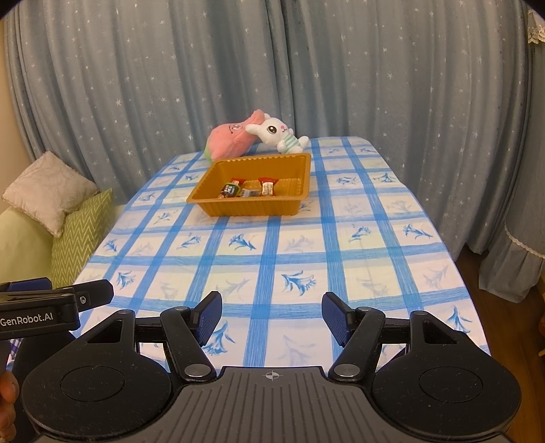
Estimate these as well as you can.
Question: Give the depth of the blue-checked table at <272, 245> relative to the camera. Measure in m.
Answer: It's roughly 0.493 m from the lens.

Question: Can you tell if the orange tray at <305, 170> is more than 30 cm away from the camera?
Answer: Yes.

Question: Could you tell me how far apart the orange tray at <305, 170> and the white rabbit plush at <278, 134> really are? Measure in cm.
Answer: 23.2 cm

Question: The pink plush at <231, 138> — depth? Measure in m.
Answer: Estimated at 0.779 m.

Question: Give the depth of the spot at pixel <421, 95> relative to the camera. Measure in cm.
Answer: 84.6 cm, roughly.

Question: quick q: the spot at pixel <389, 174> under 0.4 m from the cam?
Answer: No.

